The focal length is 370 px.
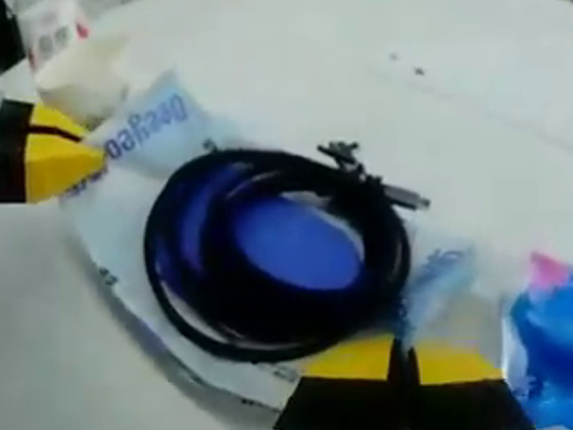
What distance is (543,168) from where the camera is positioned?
0.212 meters

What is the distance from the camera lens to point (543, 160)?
0.217 meters

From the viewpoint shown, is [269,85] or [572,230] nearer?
[572,230]

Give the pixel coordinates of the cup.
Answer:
[84,78]

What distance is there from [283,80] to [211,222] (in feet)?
0.563

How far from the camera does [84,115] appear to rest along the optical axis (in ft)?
0.639

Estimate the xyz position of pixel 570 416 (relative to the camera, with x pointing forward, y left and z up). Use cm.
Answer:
(10.6, -10.7, -9.0)

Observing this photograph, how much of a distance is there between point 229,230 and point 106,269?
0.068 meters

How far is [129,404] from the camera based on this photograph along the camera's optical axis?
5.68 inches

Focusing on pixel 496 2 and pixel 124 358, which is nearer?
pixel 124 358

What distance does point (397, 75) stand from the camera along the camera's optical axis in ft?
0.983

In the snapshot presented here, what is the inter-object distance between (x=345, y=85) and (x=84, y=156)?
0.208 meters

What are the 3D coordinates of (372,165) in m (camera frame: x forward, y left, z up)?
(0.227, -0.053, 0.031)

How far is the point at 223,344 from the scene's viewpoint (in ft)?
0.459

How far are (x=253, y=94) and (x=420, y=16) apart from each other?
26.7 centimetres

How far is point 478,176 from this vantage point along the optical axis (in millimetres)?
213

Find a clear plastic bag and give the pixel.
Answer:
[156,140]

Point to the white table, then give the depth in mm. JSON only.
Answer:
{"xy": [536, 98], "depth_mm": 270}

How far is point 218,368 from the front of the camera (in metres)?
0.139

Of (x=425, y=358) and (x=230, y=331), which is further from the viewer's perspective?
(x=230, y=331)
